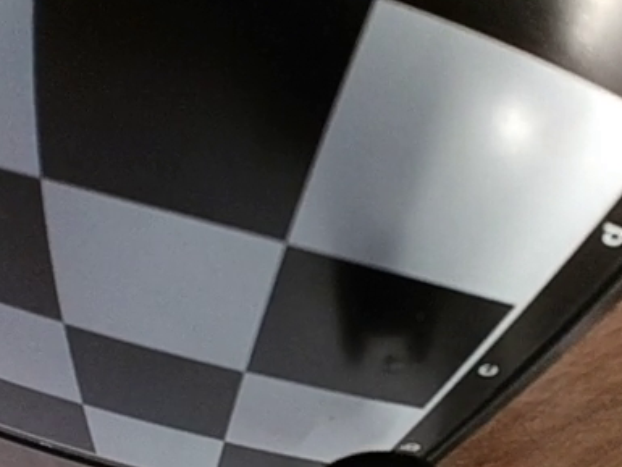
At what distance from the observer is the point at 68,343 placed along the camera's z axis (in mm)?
88

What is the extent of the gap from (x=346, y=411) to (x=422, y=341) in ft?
0.084

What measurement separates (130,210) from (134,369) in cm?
3.9

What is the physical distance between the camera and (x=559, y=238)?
0.193 feet

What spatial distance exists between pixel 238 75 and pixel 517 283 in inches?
1.65

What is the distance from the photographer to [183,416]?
10.3 centimetres

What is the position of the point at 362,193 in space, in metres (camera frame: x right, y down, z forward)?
(0.006, -0.004, 0.058)

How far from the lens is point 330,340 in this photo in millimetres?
78

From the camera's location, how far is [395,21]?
0.044m

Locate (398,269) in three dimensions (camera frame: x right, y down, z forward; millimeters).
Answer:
(11, 4, 66)

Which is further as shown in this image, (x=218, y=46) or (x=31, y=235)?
(x=31, y=235)

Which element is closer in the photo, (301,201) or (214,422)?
(301,201)

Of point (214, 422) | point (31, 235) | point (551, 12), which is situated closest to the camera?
point (551, 12)

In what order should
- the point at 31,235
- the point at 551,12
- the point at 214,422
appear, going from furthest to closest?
the point at 214,422
the point at 31,235
the point at 551,12

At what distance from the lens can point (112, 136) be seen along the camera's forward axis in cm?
5.6

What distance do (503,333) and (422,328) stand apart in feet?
0.038

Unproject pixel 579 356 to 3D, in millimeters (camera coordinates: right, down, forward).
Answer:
(56, 26, 103)

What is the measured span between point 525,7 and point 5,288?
0.082 metres

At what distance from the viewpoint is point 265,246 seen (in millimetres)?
66

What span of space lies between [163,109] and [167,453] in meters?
0.092

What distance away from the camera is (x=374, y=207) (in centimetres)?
6.0

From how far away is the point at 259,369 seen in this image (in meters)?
0.086

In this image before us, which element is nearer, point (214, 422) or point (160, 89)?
point (160, 89)
